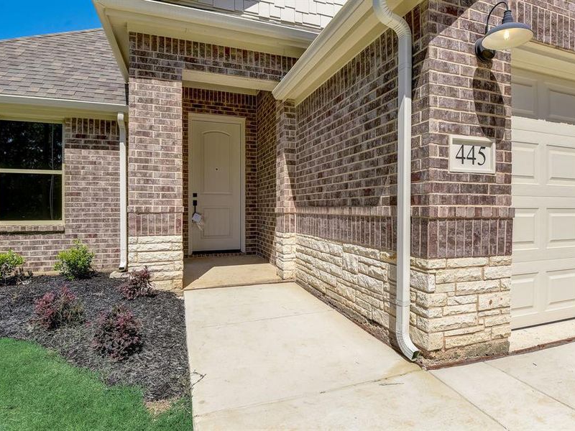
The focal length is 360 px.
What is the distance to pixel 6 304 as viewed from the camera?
426 centimetres

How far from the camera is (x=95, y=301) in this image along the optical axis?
14.1 feet

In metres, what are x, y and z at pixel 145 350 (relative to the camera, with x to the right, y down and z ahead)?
(-1.20, 1.14, 3.05)

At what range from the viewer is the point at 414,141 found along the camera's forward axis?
2.74 meters

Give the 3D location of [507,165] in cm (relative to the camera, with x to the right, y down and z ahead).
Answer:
(180, -41, 285)

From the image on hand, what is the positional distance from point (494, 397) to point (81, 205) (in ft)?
21.1

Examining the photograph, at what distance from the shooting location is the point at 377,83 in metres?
3.23

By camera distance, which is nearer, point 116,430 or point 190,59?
point 116,430

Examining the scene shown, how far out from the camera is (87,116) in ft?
20.2

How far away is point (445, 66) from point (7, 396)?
12.6 feet

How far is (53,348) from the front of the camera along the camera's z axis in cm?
314

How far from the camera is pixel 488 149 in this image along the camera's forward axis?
9.15ft

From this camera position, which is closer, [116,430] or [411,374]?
[116,430]

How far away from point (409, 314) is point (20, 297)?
449 centimetres

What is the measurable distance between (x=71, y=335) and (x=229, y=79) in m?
3.68

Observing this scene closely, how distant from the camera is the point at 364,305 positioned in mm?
3485

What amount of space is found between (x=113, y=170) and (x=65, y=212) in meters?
1.06

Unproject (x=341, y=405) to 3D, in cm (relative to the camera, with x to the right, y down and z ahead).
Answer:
(34, 119, 222)

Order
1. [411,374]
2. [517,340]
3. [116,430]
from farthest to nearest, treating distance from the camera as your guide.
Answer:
[517,340] → [411,374] → [116,430]

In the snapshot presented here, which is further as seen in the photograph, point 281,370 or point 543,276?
point 543,276

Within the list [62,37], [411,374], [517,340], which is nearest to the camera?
[411,374]

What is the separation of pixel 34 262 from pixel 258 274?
377 cm

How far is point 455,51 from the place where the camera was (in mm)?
2679
